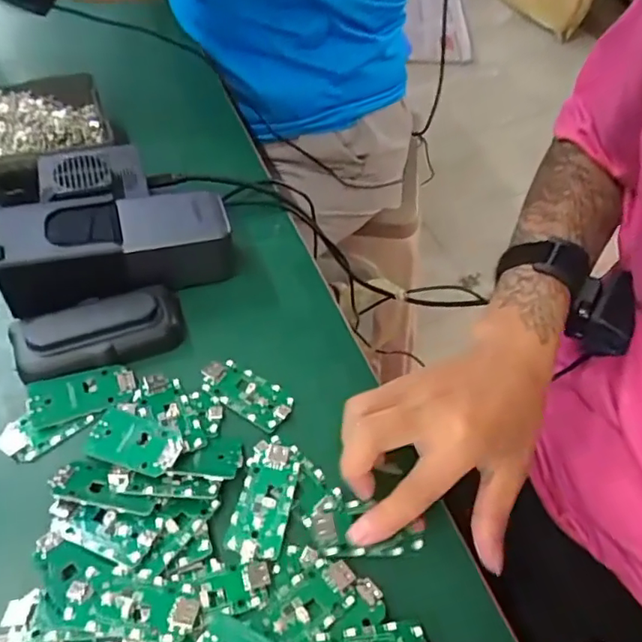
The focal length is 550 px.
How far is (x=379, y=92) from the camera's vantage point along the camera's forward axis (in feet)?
2.233

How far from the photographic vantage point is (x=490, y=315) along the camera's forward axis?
375 millimetres

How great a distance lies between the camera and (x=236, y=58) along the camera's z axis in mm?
634

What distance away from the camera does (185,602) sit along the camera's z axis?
0.887 feet

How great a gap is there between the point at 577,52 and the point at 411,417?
217.2 centimetres

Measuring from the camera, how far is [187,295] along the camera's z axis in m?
0.414

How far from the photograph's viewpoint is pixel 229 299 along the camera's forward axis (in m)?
0.419

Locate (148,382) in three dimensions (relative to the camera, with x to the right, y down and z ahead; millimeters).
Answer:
(-114, 40, 361)

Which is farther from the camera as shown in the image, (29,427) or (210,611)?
(29,427)

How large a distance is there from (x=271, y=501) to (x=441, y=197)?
126.5cm

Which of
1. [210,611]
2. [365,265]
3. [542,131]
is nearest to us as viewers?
[210,611]

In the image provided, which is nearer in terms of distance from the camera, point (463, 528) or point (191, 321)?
point (463, 528)

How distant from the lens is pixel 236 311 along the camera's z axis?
41.6cm

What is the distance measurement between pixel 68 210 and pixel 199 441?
0.188 metres

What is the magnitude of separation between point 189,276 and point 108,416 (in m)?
0.119

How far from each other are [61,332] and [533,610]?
17.19 inches

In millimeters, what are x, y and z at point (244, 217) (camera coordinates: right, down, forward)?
(-65, -87, 464)

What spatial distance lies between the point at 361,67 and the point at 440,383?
1.507 ft

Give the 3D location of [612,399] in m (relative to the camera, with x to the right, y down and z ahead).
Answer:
(0.214, 0.058, 0.402)

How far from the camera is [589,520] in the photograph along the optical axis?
1.246 feet

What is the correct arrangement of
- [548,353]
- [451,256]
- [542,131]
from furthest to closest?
[542,131] → [451,256] → [548,353]

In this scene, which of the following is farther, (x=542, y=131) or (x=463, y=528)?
(x=542, y=131)

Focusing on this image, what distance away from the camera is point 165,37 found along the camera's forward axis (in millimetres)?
589
